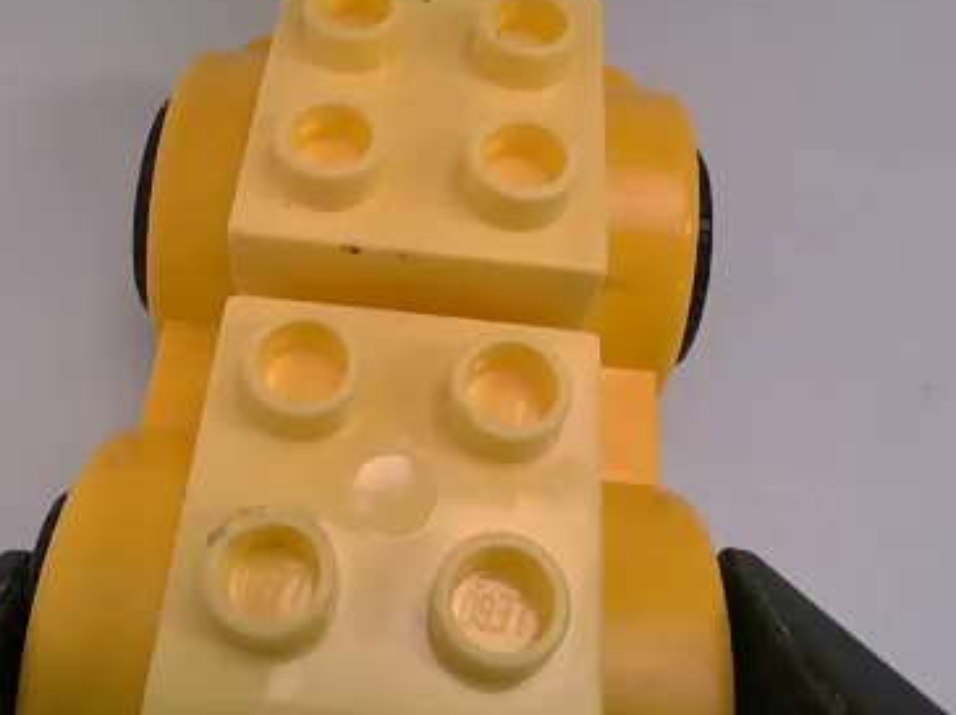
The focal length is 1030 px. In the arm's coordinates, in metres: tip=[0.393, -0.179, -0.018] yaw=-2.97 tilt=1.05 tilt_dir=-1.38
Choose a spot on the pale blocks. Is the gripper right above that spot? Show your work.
Pale blocks: at (394, 501)
Where the gripper would land: (360, 614)
Gap right in the image ~ 0.004 m
Gap up in the image ~ 0.001 m
Image right, in the arm's axes = (cos(yaw), sin(yaw)) = (cos(-2.97), sin(-2.97)) = (-0.985, -0.171)
Image up, in the arm's axes = (-sin(yaw), cos(yaw)) = (0.171, -0.985)
Move = gap right * image right + gap up * image up = 0.004 * (-0.985, -0.171) + 0.001 * (0.171, -0.985) = (-0.004, -0.002) m
New position = tip + move = (0.393, -0.179) + (-0.004, -0.002) = (0.389, -0.181) m
Length of the move = sqrt((-0.004)**2 + (-0.002)**2) = 0.004 m
Lined up (within 0.02 m)? 0.004 < 0.02, so yes
